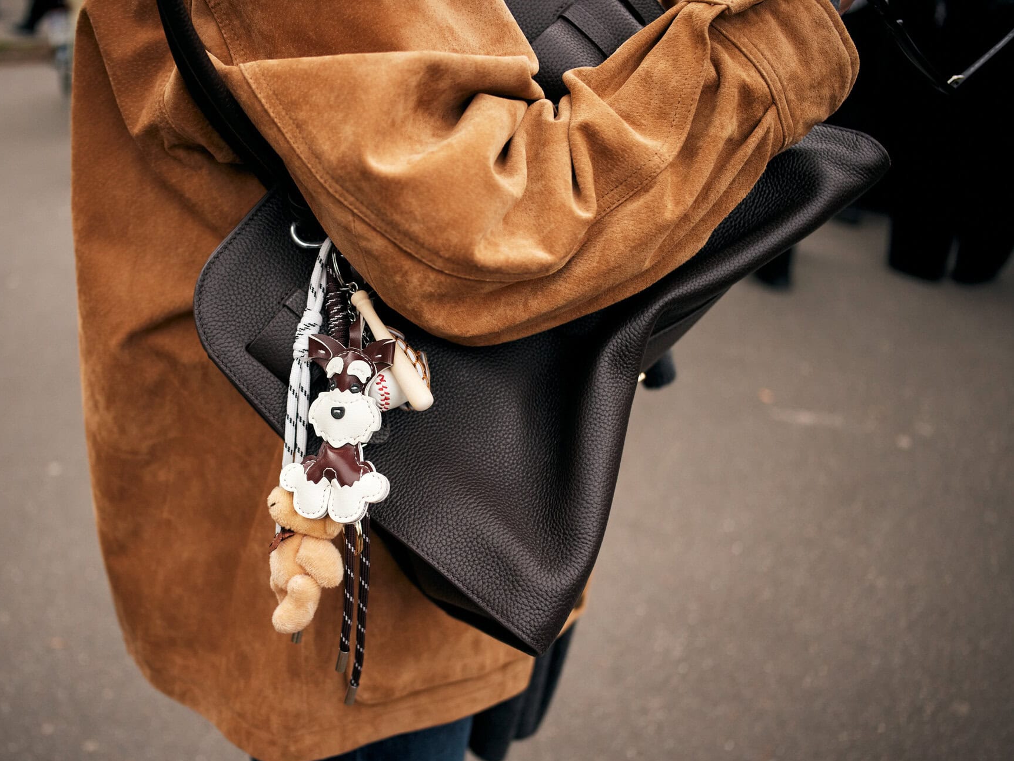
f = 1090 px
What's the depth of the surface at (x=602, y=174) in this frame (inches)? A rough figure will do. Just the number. 23
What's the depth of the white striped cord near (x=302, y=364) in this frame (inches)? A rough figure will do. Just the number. 24
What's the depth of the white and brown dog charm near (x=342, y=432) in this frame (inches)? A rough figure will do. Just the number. 24
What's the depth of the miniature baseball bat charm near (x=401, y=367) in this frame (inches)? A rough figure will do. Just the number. 24
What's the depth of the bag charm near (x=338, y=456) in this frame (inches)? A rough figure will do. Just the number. 24
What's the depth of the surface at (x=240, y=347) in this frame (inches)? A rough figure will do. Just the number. 25
